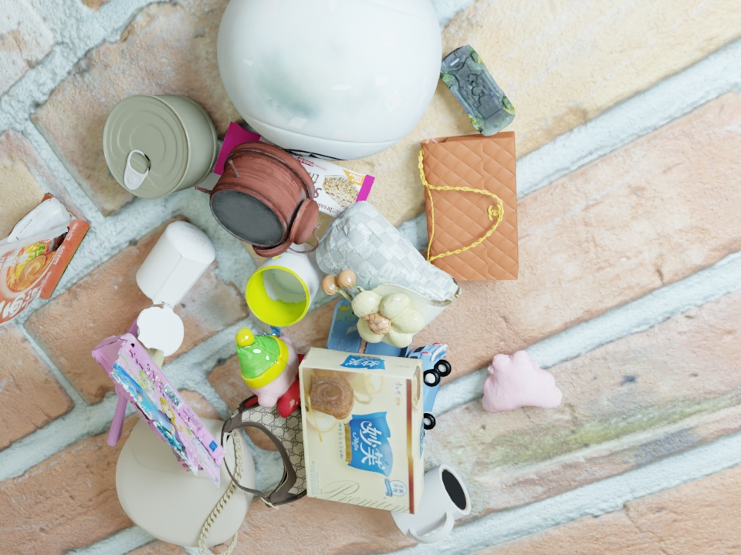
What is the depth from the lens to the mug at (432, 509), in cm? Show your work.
Edges: (459, 477), (403, 534)
Real size across the view ~ 11.2 cm
Size in pixels = sqrt((459 - 403)**2 + (534 - 477)**2) = 80 px
Focal length ~ 710 px
Depth = focal length * real size / size in pixels = 710 * 11.2 / 80 = 99.4 cm
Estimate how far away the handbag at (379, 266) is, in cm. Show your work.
Edges: (329, 225), (428, 324)
Real size across the view ~ 16.9 cm
Size in pixels = sqrt((428 - 329)**2 + (324 - 225)**2) = 140 px
Depth = focal length * real size / size in pixels = 710 * 16.9 / 140 = 85.7 cm
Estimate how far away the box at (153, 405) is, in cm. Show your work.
Edges: (105, 338), (219, 484)
Real size across the view ~ 24.5 cm
Size in pixels = sqrt((219 - 105)**2 + (484 - 338)**2) = 185 px
Depth = focal length * real size / size in pixels = 710 * 24.5 / 185 = 94.0 cm
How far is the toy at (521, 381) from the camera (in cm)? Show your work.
Edges: (483, 392), (561, 392)
Real size across the view ~ 10.2 cm
Size in pixels = 561 - 483 = 78 px
Depth = focal length * real size / size in pixels = 710 * 10.2 / 78 = 92.8 cm
